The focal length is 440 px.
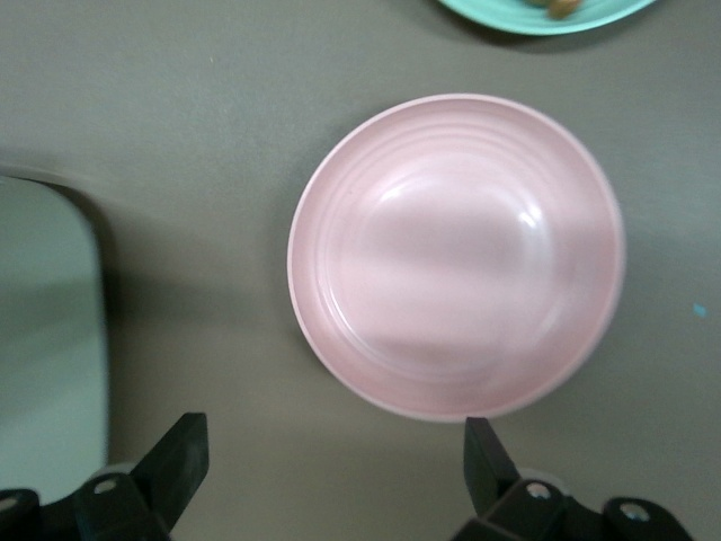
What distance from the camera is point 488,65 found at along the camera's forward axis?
259mm

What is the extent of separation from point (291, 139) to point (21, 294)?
0.549ft

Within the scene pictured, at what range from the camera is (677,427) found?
0.993 feet

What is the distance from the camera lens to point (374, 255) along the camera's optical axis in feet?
0.937

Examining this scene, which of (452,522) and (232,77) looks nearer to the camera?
(232,77)

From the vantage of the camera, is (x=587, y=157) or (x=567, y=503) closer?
(x=567, y=503)

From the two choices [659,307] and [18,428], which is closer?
[18,428]

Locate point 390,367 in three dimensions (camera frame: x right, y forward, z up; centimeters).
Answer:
(1.8, 29.7, -6.3)

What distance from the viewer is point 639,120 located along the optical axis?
0.262 meters

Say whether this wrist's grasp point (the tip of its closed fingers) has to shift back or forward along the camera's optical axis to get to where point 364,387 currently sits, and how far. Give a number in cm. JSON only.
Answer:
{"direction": "forward", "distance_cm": 12.4}

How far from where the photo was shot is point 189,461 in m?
0.136

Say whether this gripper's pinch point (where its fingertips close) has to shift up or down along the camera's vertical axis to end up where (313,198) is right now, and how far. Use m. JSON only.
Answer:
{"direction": "up", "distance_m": 0.109}

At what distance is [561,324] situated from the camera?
0.284 meters

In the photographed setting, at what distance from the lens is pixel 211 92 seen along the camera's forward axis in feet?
0.879

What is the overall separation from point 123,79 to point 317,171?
136 millimetres

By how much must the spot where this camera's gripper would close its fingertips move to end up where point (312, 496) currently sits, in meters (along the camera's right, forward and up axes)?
(-0.028, 0.162, -0.104)

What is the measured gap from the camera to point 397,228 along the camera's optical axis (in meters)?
0.281

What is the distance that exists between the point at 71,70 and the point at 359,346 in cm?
25.1

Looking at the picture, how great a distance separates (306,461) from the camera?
1.049 ft

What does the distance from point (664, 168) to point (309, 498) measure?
33.1cm

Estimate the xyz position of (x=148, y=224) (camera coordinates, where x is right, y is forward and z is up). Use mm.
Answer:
(-143, 287, 33)

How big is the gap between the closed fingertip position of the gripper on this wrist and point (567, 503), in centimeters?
8.6

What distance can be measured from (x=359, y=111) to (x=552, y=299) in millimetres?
172

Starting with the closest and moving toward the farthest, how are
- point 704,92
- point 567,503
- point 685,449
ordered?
1. point 567,503
2. point 704,92
3. point 685,449

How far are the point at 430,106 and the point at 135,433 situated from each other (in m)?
0.307

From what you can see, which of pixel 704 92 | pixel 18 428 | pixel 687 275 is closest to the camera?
pixel 18 428

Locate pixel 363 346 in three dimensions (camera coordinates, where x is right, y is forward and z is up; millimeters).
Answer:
(0, 295, -48)
